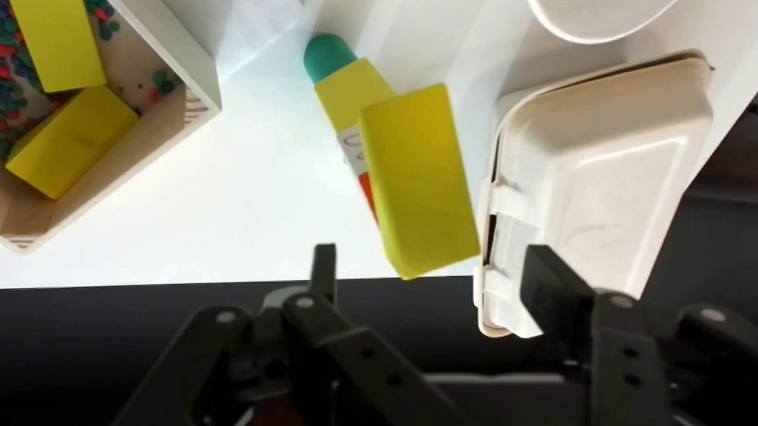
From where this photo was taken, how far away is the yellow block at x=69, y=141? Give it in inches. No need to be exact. 11 in
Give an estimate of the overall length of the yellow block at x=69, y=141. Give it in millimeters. 68 mm
